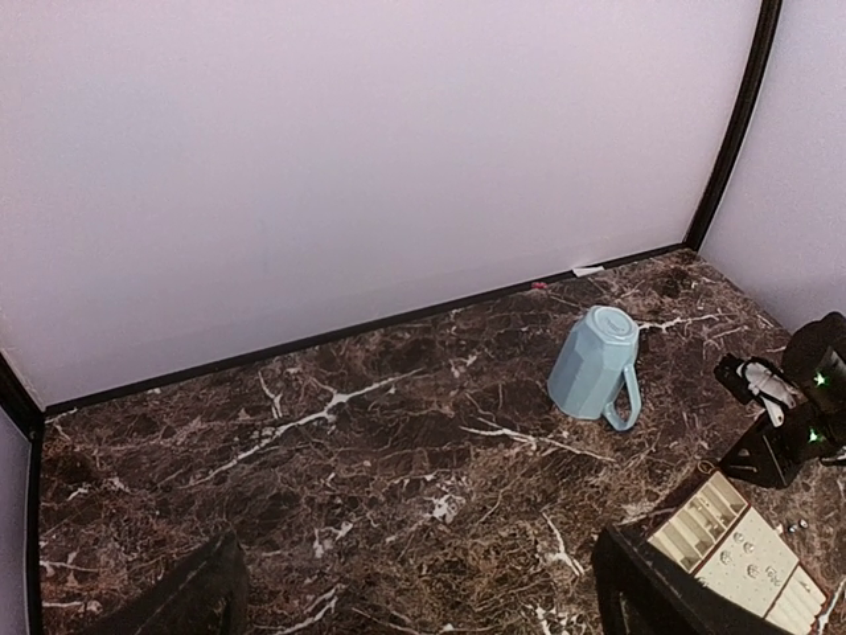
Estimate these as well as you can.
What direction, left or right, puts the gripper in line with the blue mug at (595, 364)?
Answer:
right
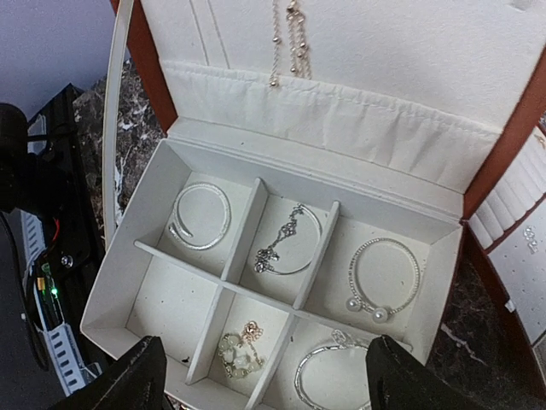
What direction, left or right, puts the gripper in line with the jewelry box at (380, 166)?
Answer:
right
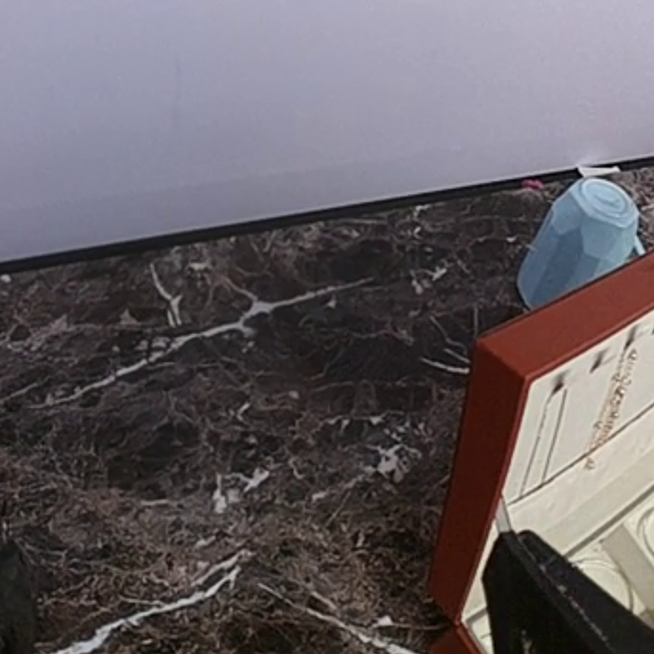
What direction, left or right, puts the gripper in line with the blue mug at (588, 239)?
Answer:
right
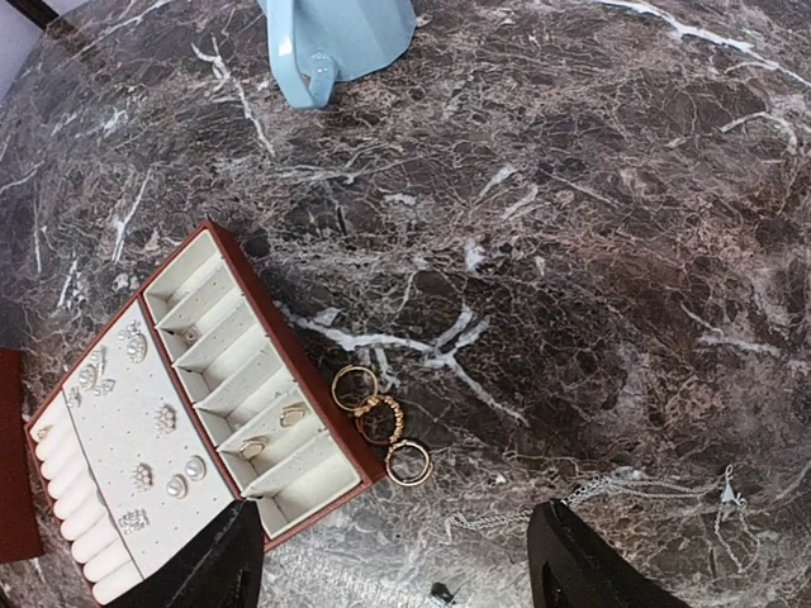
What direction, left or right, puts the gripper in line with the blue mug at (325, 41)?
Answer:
left
